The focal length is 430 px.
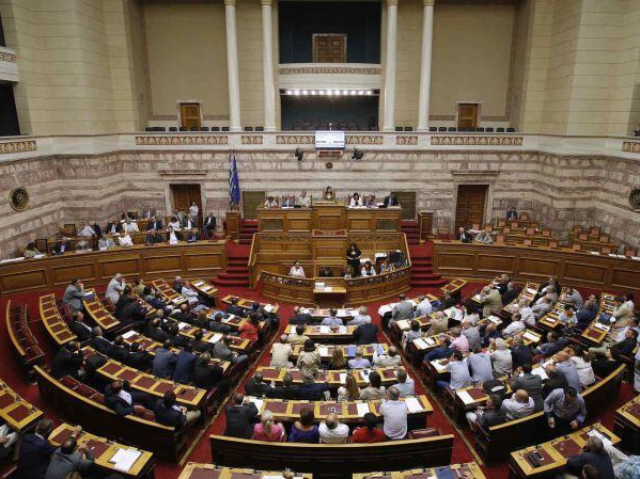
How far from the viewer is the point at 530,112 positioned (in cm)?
1820

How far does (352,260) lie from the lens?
1451 centimetres

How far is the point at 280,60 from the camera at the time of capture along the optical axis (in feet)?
68.1

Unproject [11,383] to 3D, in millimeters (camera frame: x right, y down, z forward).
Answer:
(-6256, 2928, 8882)

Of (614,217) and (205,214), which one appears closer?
(614,217)

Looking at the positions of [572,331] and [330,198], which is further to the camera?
[330,198]

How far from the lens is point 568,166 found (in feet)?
53.4

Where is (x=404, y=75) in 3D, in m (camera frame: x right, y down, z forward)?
(3.98, -7.73, 20.09)

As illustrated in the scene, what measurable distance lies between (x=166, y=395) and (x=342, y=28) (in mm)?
19257

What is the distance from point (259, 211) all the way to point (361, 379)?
30.8ft

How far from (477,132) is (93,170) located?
1552 cm

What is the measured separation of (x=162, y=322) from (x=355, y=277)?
5862 mm

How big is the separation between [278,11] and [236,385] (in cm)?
1778

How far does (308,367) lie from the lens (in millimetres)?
8258

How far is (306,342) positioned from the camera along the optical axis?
878 centimetres

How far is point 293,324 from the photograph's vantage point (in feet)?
34.3

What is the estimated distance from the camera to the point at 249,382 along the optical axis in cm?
746

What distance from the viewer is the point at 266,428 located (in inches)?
244

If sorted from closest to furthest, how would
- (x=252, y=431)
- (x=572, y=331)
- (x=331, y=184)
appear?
(x=252, y=431), (x=572, y=331), (x=331, y=184)

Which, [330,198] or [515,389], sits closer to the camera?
[515,389]

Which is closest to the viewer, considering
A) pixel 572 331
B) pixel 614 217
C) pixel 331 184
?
pixel 572 331

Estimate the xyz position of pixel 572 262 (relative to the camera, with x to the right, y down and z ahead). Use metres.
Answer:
(8.28, 0.77, 13.88)

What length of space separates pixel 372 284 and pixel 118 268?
858cm
